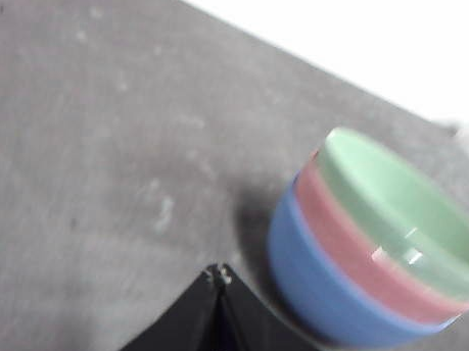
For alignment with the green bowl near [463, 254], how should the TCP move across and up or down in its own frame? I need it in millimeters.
184 millimeters to the right, 99 millimeters down

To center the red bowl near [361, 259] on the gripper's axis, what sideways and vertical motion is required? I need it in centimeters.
8.6 centimeters to the right, 6.8 centimeters down

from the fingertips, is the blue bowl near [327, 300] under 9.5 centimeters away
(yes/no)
No

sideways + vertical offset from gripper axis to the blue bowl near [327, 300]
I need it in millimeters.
71 millimeters to the right, 104 millimeters down

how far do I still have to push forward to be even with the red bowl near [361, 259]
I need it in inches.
Around 5.2 inches

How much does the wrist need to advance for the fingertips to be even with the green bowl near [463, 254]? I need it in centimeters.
Around 19.6 centimeters

